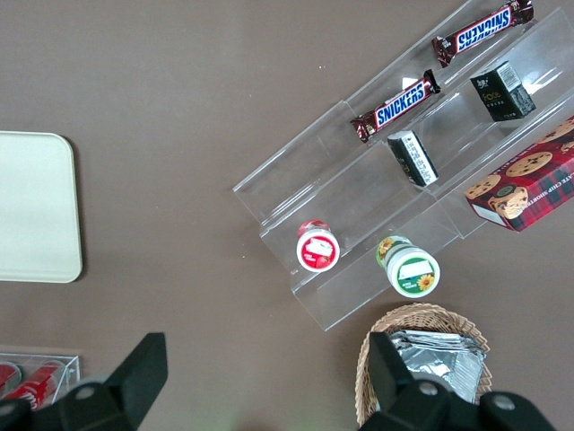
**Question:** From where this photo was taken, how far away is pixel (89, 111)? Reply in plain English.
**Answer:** About 575 mm from the camera.

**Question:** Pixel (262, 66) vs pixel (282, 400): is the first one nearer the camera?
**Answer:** yes

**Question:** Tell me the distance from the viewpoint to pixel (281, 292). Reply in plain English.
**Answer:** The camera is 636 mm from pixel (281, 292).

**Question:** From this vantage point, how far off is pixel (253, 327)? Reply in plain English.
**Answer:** Looks like 647 mm.

